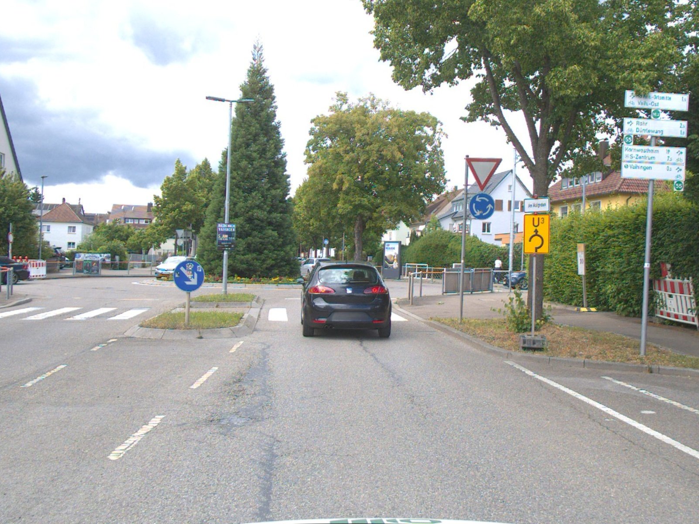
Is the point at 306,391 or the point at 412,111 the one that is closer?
the point at 306,391

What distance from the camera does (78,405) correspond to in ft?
24.1

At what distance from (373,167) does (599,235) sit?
47.8m

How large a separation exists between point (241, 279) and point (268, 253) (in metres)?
2.31

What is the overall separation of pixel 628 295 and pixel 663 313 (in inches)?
59.3

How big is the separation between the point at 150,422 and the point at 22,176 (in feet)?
145

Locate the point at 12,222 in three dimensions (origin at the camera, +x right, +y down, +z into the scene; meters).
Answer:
(-21.01, -2.35, 43.86)

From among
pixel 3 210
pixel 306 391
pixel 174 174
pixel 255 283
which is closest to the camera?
pixel 306 391

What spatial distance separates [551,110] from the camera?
1329 centimetres

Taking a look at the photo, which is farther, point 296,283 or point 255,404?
point 296,283

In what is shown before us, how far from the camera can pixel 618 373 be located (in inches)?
376

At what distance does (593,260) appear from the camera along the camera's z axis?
64.9 feet

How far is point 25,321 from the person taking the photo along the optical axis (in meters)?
16.3

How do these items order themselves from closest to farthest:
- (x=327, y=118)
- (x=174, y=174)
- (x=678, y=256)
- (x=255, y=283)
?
(x=678, y=256), (x=255, y=283), (x=327, y=118), (x=174, y=174)

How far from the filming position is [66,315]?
17821 millimetres

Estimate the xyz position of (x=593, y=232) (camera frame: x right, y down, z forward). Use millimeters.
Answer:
(6849, -789, 19829)

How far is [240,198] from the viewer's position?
36652 millimetres

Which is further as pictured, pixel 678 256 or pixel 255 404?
pixel 678 256

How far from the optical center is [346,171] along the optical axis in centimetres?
5687

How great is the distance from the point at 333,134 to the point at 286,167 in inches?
909

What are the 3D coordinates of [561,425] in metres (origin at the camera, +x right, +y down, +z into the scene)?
(1.97, 1.45, 6.56)

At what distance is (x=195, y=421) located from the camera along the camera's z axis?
6.67m

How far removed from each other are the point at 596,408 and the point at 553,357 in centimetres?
328
